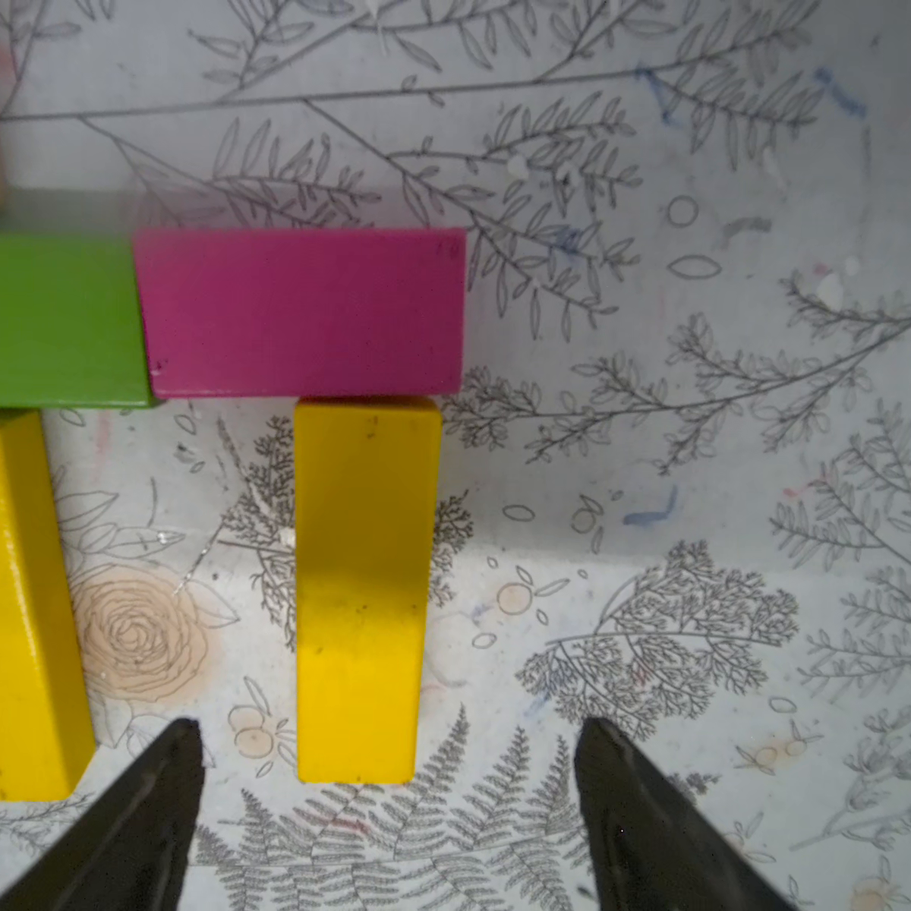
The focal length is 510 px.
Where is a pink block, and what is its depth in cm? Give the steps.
Pixel: (272, 311)
Endpoints: (144, 314), (462, 312)
Apparent size = √((462 − 144)² + (314 − 312)²) = 318 px
Actual size ≈ 5.9 cm
Depth = focal length × actual size ÷ apparent size = 510 × 5.9 ÷ 318 = 9.5 cm
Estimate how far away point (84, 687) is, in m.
0.14
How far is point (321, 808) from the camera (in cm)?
15.1
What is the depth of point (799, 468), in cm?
12.6
